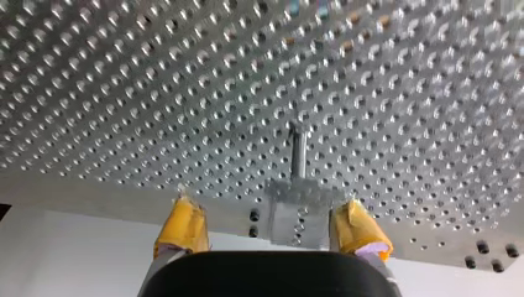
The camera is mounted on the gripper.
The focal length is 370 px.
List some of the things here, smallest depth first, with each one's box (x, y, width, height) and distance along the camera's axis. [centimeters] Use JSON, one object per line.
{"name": "metal block", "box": [0, 0, 524, 271], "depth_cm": 28.6}
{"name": "silver metal post", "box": [290, 124, 18, 54], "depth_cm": 30.9}

